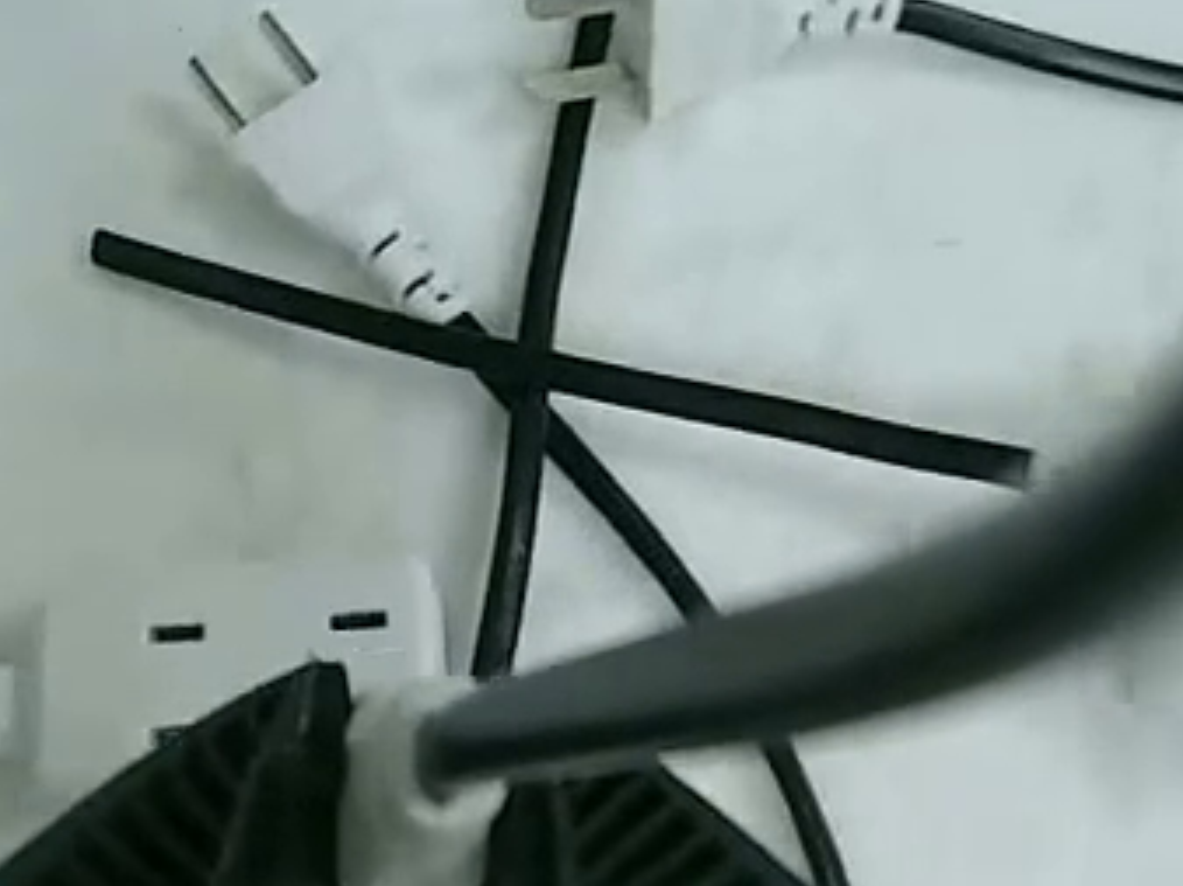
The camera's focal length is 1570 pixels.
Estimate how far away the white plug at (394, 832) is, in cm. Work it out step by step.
Actual size ~ 1.2 cm
Opposite edges: (339, 827), (485, 841)
Apparent size = sqrt((485 - 339)**2 + (841 - 827)**2) = 147 px
Distance from the camera = focal length * actual size / apparent size = 1570 * 1.2 / 147 = 12.8 cm
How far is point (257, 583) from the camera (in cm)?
18.6
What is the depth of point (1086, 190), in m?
0.218
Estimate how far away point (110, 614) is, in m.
0.186
